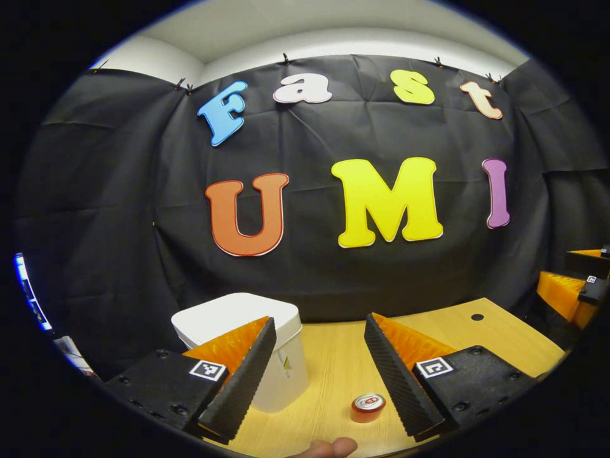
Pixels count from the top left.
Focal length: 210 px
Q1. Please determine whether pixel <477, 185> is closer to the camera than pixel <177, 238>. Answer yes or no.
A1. Yes.

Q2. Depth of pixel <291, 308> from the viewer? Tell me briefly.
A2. 13.6 in from the camera.

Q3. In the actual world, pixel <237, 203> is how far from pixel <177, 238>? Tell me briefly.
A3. It's about 12.0 in.

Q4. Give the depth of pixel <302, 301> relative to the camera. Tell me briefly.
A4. About 25.0 in.

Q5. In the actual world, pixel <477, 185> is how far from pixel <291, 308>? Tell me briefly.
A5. Close to 29.0 in.

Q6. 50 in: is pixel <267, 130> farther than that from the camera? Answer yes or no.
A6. No.

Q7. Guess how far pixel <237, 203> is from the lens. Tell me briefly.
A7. Looks like 26.0 in.

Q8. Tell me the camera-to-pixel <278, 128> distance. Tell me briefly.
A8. Approximately 25.9 in.

